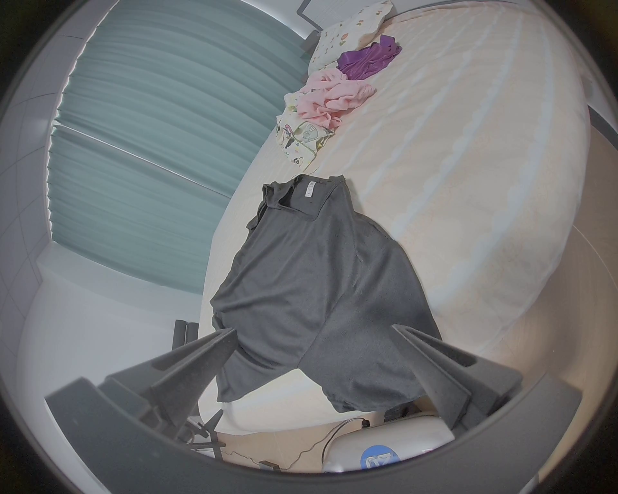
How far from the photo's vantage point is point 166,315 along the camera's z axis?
1671 millimetres

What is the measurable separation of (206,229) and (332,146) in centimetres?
190.2

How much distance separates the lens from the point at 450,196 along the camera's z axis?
0.411 ft

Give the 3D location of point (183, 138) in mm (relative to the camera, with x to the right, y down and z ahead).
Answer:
(-1115, -968, 1103)

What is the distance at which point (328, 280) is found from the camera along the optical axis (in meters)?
0.20

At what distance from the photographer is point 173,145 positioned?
43.20 inches

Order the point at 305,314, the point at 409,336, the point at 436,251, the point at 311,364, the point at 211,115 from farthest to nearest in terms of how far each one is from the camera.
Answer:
the point at 211,115 → the point at 305,314 → the point at 311,364 → the point at 436,251 → the point at 409,336

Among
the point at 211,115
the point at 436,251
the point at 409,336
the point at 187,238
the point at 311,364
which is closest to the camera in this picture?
the point at 409,336

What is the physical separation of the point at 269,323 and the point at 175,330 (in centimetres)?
231.2

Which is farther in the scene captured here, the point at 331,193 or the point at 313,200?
the point at 313,200

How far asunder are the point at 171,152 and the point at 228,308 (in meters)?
1.61

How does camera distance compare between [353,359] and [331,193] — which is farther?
[331,193]

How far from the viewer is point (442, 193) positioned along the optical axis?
0.433 ft

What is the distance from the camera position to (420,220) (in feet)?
0.47

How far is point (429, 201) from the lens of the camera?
14.1 centimetres

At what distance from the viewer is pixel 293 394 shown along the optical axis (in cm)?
18.4

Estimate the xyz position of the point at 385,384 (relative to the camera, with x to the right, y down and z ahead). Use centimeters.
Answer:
(6.6, 11.9, 11.1)

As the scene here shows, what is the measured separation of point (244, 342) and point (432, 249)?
0.37 m

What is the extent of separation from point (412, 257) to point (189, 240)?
2.23 metres

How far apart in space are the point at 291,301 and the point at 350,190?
0.19 metres

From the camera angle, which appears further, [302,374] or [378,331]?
[302,374]

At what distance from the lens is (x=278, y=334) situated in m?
0.24

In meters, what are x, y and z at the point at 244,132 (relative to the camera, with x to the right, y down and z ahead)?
(-0.592, -1.049, 1.284)
